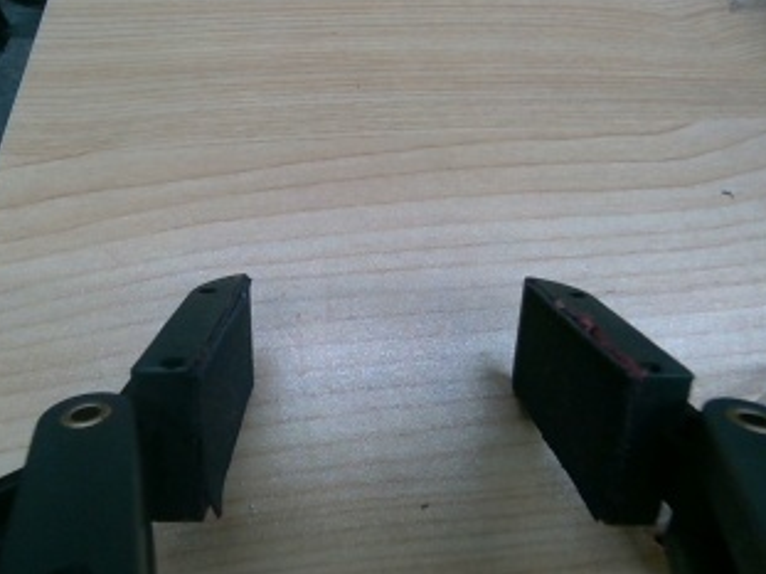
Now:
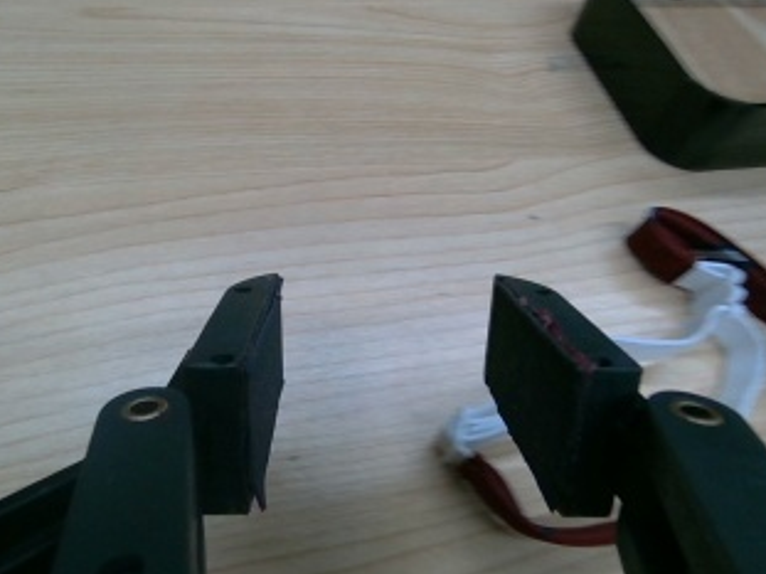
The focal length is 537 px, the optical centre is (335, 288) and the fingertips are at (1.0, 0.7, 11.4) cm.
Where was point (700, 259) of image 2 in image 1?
out of view
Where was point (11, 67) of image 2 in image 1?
[86, 20]
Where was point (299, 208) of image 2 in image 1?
[420, 178]
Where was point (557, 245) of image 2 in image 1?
out of view
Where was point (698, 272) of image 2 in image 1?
out of view
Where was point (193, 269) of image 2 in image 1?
[291, 251]
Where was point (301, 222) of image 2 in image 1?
[423, 196]
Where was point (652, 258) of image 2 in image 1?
out of view
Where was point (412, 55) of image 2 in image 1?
out of view
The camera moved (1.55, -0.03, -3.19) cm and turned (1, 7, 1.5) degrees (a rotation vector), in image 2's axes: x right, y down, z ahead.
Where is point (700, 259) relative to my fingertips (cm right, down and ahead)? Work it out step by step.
In image 1: out of view, so can't triangulate
Depth by eye ≈ 16.3 cm
Right of the camera = (x - centre x) * depth / focal length = (700 - 335) * 16.3 / 537 = 11.1 cm
Down from the camera = (y - centre y) * depth / focal length = (259 - 288) * 16.3 / 537 = -0.9 cm
Offset = (right, down, depth) - fingertips = (11.1, -0.9, 16.3) - (1.0, 0.7, 11.4) = (10.1, -1.6, 4.9) cm
Would the fingertips close on that exact spot? no
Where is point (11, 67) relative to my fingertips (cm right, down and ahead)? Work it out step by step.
In image 1: (86, 20)
Lens distortion: small
Corrected for the turn = (86, 20) rotated by (-1, -7, -1.5) degrees = (-4, 22)
Disparity in y = 22 - 67 = -45 px
Pixels from centre = 22 - 288 = -266 px
Depth = (focal length * move down - pixels from centre * move ahead) / disparity = (537 * (-0.03) - (-266) * (-3.19)) / (-45) = (-16.11 - 848.54) / (-45) = -864.65 / (-45) = 19.2 cm
Right of the camera ≈ -11.7 cm
Down from the camera ≈ -8.0 cm
Offset = (right, down, depth) - fingertips = (-11.7, -8.0, 19.2) - (1.0, 0.7, 11.4) = (-12.7, -8.7, 7.8) cm
Would the fingertips close on that exact spot? no
